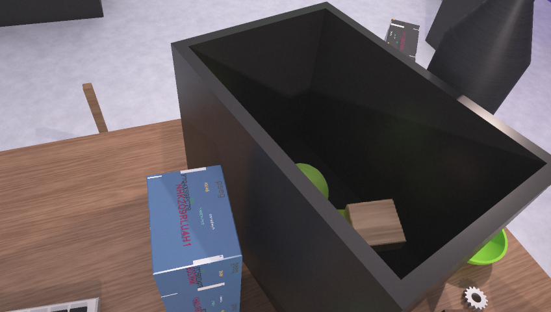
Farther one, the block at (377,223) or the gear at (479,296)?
The gear is the farther one.
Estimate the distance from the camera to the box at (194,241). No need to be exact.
About 27 centimeters.
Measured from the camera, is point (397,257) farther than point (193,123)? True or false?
True.
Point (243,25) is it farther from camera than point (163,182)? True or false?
True.
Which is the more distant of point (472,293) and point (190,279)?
The more distant is point (472,293).
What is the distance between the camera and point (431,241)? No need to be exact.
Approximately 44 centimeters.
